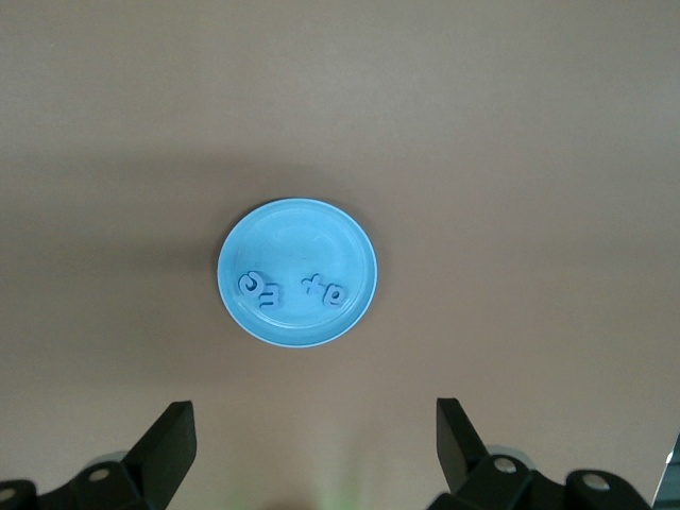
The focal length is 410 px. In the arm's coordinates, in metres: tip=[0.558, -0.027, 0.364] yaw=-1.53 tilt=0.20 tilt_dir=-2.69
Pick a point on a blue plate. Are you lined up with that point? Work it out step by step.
Blue plate: at (295, 266)
Where the gripper would land: (306, 218)
Offset right in the picture: about -0.016 m
Offset up in the picture: about -0.062 m
Picture right, in the arm's axes = (cos(yaw), sin(yaw)) = (cos(-1.53), sin(-1.53)) = (0.041, -0.999)
Picture up, in the arm's axes = (-sin(yaw), cos(yaw)) = (0.999, 0.041)
Move = offset right * picture right + offset up * picture up = -0.016 * (0.041, -0.999) + (-0.062) * (0.999, 0.041) = (-0.063, 0.013) m
Goal = tip + move = (0.558, -0.027) + (-0.063, 0.013) = (0.495, -0.014) m
Length of the move = sqrt((-0.063)^2 + 0.013^2) = 0.064 m
Lined up (within 0.02 m)? 0.064 >= 0.02, so no
